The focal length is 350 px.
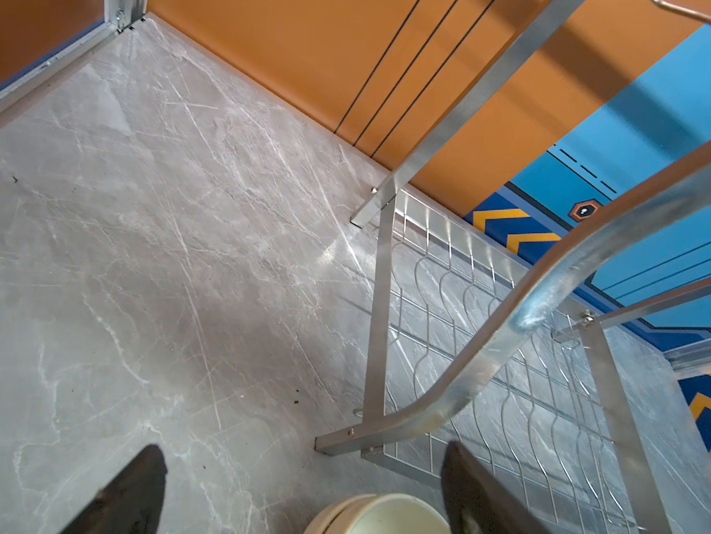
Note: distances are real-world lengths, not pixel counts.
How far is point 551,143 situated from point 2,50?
0.675 meters

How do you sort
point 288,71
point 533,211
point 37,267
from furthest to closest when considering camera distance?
point 533,211 > point 288,71 > point 37,267

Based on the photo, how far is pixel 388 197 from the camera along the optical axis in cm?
42.7

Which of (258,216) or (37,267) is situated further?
(258,216)

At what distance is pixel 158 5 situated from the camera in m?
0.457

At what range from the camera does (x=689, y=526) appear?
0.561 metres

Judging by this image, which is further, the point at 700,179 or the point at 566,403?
the point at 566,403

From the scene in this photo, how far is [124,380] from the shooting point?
23.8 cm

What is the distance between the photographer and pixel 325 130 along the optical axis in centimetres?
53.3

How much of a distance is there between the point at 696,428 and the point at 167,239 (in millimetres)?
930

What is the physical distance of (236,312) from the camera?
0.314 metres

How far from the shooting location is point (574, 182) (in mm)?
597

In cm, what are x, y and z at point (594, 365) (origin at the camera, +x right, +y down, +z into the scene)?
(32.1, 12.6, 53.3)

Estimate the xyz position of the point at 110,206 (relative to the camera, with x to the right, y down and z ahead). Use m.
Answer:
(-0.223, -0.052, 0.289)

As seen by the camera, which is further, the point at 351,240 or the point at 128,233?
the point at 351,240

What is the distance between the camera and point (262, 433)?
280mm

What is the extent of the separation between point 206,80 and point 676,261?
0.815 meters

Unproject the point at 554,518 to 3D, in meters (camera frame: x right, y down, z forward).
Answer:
(0.213, 0.257, 0.420)

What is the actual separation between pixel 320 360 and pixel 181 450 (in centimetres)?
14.3

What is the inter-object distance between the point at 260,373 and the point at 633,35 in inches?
21.51

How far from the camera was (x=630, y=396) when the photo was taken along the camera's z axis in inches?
25.48

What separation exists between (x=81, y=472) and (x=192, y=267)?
16.4cm

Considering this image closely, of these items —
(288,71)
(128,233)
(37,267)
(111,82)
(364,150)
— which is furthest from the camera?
(364,150)
